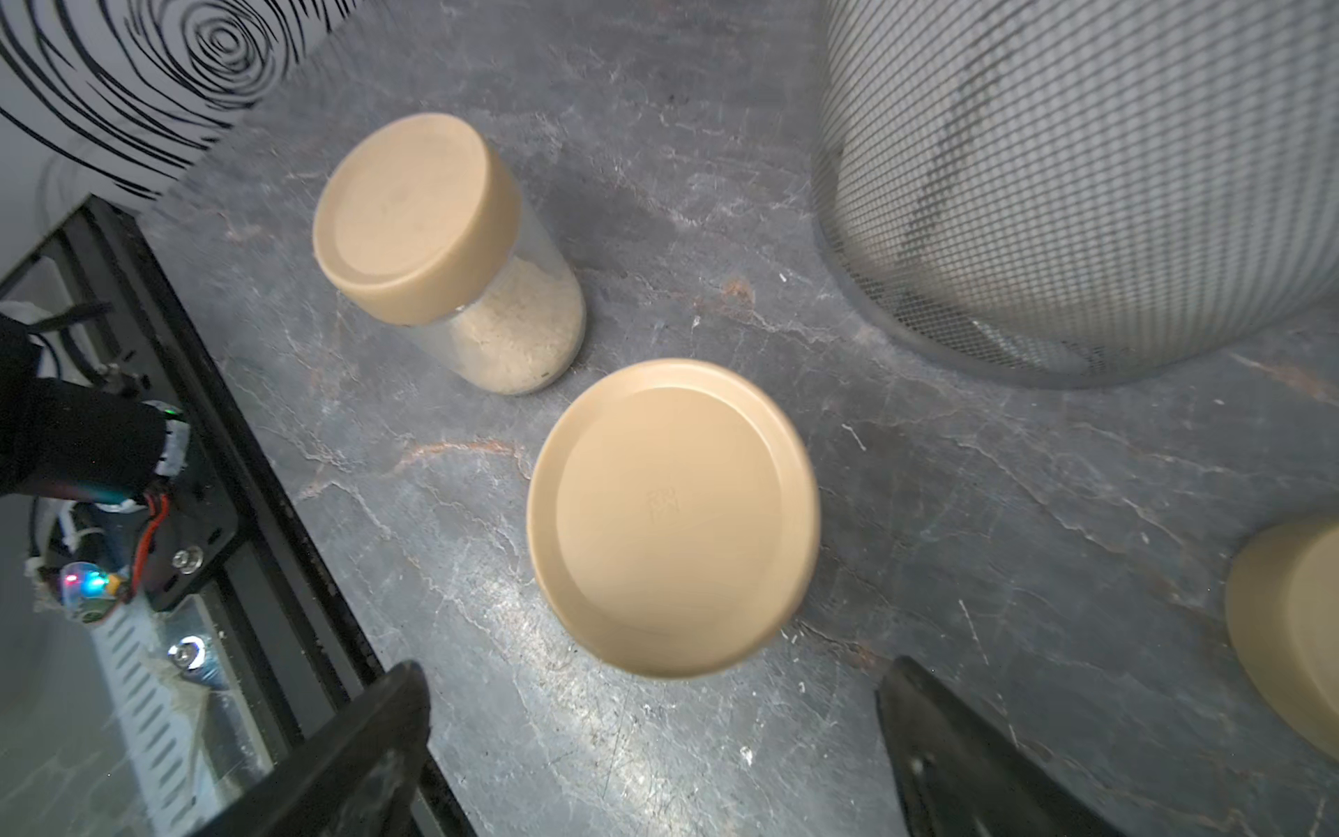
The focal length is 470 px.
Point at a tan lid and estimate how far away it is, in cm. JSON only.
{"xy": [415, 224], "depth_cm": 18.0}
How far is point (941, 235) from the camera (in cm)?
16.7
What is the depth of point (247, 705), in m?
0.254
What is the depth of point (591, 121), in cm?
33.1
